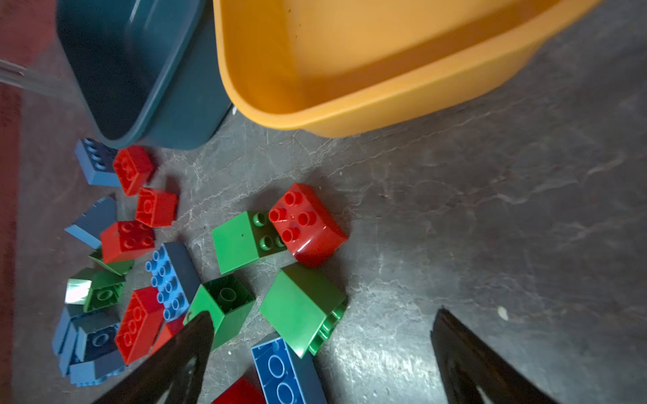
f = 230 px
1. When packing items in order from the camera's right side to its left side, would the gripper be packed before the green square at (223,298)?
yes
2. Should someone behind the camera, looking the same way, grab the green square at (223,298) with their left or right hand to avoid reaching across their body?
left
